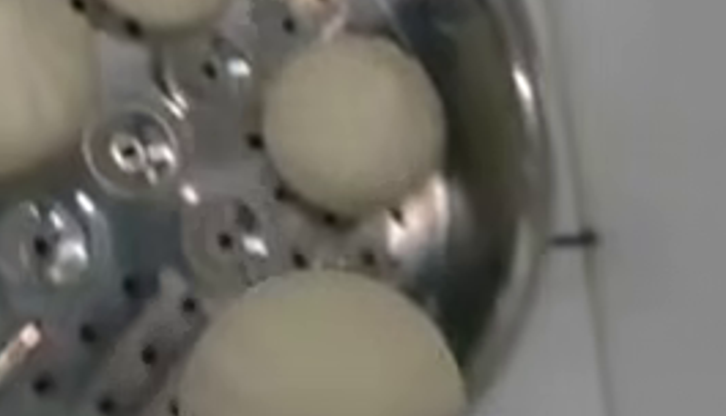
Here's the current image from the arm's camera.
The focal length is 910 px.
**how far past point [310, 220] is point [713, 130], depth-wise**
17 cm.

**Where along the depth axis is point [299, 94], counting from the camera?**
36 cm.

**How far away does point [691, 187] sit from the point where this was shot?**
55 cm.

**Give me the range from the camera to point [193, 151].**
36 cm.

